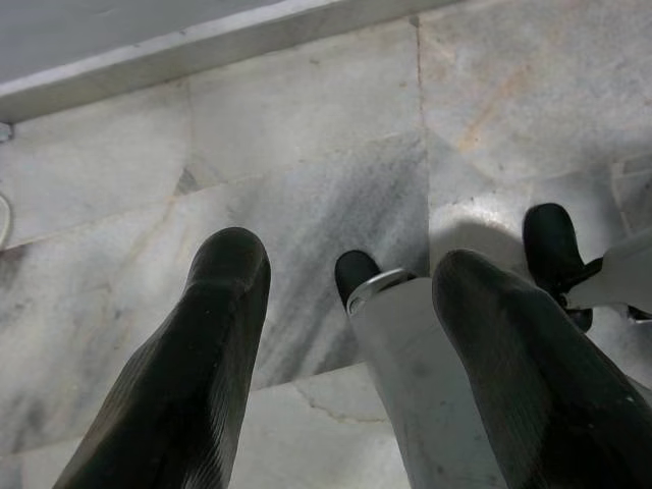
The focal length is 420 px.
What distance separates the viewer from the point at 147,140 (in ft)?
2.10

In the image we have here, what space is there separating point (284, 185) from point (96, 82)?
1.005 ft

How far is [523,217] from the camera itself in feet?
2.06

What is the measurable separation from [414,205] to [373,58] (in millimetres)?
234

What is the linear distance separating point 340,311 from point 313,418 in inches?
6.80

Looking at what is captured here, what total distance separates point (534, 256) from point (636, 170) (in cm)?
20.7

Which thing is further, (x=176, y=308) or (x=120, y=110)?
(x=120, y=110)

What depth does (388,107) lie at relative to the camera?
2.069ft

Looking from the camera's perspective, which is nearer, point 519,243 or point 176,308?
point 176,308

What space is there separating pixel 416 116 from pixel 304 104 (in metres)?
0.17

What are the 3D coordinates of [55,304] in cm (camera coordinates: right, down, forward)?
(-43.9, 9.8, 65.1)

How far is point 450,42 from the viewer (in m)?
0.63

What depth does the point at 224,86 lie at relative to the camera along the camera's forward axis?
0.64 meters

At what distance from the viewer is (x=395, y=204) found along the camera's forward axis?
63.3 centimetres

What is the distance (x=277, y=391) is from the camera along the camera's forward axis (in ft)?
2.10

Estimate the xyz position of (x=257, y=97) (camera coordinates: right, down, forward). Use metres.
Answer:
(-0.114, -0.225, 0.636)

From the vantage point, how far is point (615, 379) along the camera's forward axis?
6.1 cm

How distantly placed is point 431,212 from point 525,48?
28.7cm

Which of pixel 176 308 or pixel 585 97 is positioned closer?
pixel 176 308

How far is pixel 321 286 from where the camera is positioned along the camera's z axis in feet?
2.10

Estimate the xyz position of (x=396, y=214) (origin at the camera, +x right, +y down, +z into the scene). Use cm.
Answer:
(10.1, -4.3, 63.3)
